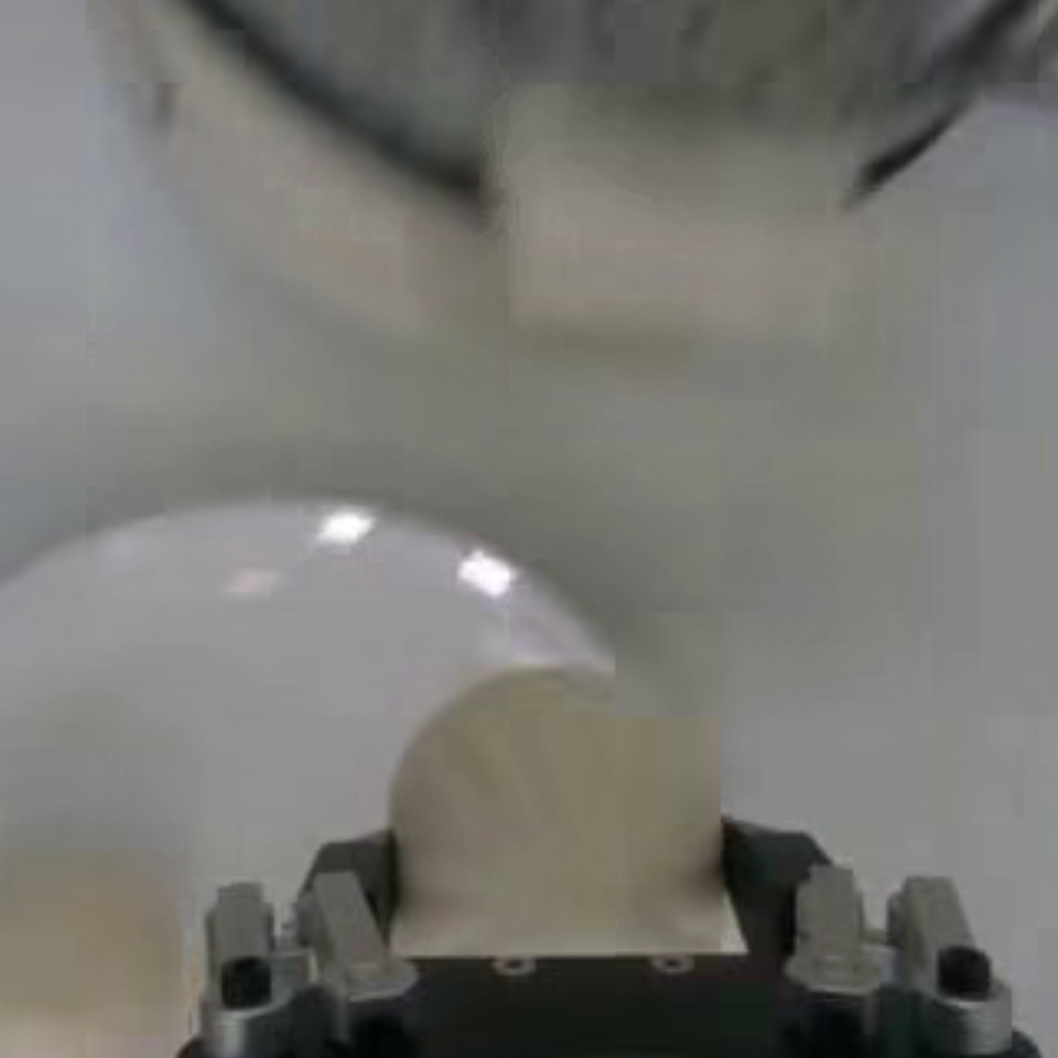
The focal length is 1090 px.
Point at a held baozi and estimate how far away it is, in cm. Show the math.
Location: (553, 814)
Opposite edges: (391, 815), (718, 809)
Apparent span = sqrt((718 - 391)^2 + (815 - 809)^2) = 327 px
Real span: about 6.8 cm
Distance from the camera = focal length * real span / apparent span = 1090 * 6.8 / 327 = 22.7 cm
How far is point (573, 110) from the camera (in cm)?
22.6
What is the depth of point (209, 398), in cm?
39.7
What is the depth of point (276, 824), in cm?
39.2
